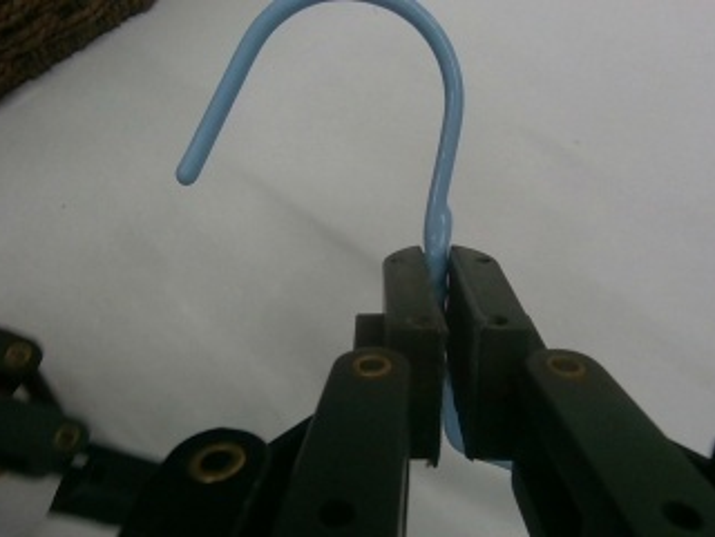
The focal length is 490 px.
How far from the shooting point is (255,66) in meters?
0.216

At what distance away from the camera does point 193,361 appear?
17.3 centimetres

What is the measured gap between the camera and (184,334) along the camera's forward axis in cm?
17.6

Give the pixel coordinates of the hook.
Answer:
(443, 68)

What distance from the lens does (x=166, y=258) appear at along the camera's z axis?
18.7 centimetres

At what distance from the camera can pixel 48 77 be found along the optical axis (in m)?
0.221

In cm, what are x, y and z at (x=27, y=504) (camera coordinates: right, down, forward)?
(-10.5, 7.6, 16.1)

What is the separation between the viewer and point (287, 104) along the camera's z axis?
0.208m

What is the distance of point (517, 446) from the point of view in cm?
7.4

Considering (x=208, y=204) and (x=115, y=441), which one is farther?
(x=208, y=204)

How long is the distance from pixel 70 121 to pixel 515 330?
0.213 metres

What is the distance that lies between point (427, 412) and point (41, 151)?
8.15 inches

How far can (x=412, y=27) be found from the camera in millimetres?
216

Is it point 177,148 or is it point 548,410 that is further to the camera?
point 177,148

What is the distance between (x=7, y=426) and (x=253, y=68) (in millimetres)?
164

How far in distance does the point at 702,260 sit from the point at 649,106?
69 mm

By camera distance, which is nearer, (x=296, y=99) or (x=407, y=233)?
(x=407, y=233)

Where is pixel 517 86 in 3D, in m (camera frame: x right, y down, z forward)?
(0.068, -0.077, 0.202)
